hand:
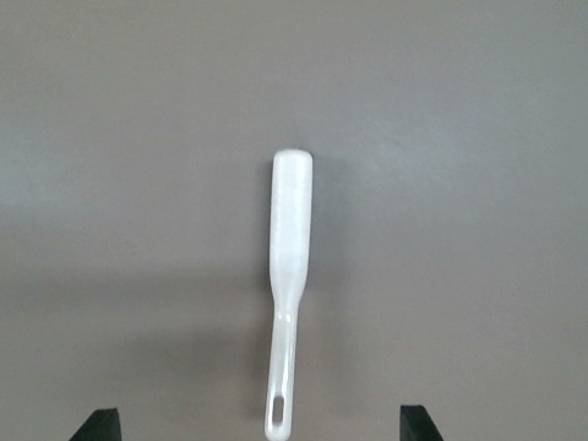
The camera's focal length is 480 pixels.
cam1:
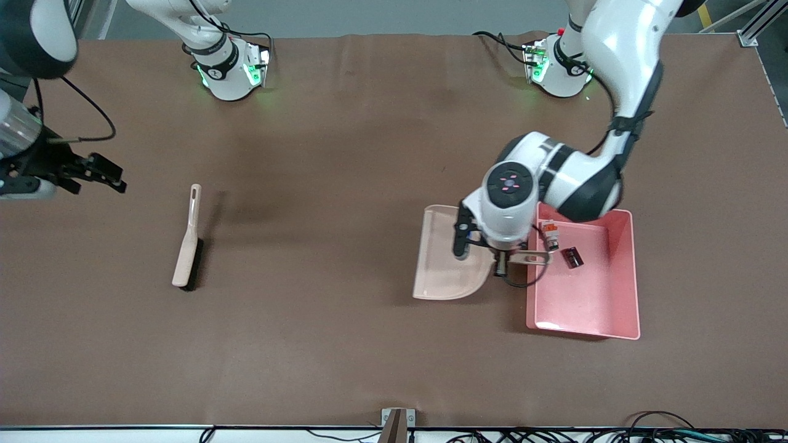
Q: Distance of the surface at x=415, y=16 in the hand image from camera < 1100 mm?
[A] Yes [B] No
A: A
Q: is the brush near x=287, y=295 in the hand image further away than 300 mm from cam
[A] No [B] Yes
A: B
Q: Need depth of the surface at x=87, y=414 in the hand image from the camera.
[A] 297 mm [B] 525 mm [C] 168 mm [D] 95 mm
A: B
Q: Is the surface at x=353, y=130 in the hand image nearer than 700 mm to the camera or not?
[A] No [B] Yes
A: B
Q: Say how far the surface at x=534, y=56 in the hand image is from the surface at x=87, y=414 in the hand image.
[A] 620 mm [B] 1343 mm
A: A
